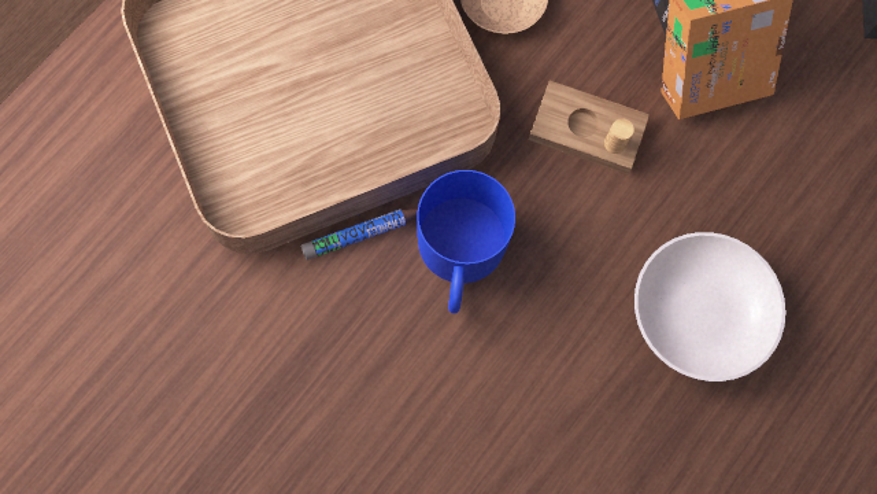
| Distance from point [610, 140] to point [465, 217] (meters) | 0.147 meters |
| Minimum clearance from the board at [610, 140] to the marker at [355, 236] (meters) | 0.120 meters |
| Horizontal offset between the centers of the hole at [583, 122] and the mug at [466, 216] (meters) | 0.157 meters |
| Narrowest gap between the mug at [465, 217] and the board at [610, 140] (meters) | 0.076 meters |
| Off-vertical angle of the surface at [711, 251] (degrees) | 44° |
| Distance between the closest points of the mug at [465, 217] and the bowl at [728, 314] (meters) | 0.116 meters |
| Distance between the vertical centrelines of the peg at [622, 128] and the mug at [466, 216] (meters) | 0.166 meters |
